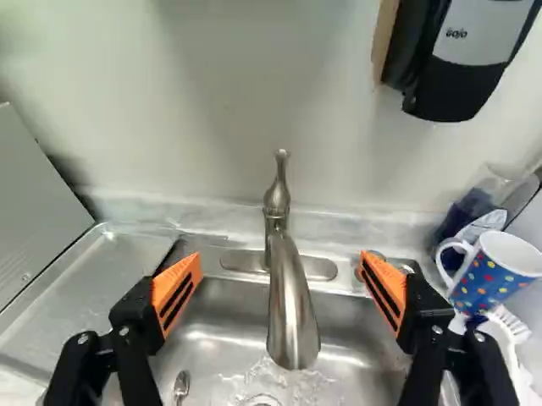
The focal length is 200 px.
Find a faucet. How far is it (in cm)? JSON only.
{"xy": [291, 317], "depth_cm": 18.2}
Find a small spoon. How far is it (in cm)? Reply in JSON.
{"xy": [182, 385], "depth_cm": 44.8}
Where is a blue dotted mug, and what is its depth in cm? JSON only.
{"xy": [495, 271], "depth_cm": 28.8}
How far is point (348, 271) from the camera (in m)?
0.440
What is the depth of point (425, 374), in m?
0.084
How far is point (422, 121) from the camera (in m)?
0.327
